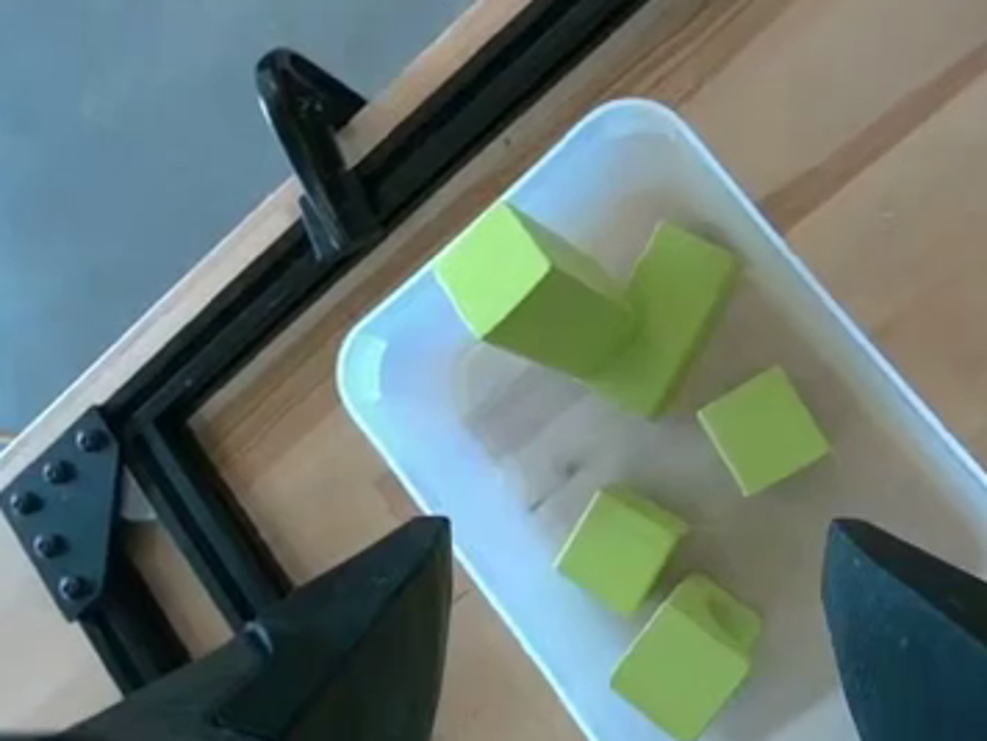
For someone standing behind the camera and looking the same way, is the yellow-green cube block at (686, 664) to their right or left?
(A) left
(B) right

(B) right

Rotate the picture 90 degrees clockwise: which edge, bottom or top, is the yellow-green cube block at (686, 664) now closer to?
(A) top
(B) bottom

(B) bottom

